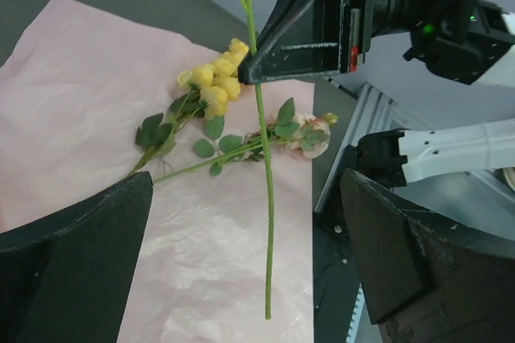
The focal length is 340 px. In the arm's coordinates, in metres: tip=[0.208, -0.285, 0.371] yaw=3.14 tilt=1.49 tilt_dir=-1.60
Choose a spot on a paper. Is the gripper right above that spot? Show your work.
Paper: at (48, 130)
Where the gripper would land: (151, 301)
Error right in the image ~ -0.180 m
Error up in the image ~ 0.212 m
Image right, in the arm's axes = (cos(yaw), sin(yaw)) = (cos(3.14), sin(3.14)) = (-1.000, 0.002)
Image up, in the arm's axes = (-sin(yaw), cos(yaw)) = (-0.002, -1.000)
Move = error right * image right + error up * image up = -0.180 * (-1.000, 0.002) + 0.212 * (-0.002, -1.000) = (0.180, -0.212) m
Goal = tip + move = (0.208, -0.285) + (0.180, -0.212) = (0.388, -0.497) m
Length of the move = sqrt(0.180**2 + (-0.212)**2) = 0.278 m
Lined up (within 0.02 m)? 0.278 >= 0.02, so no
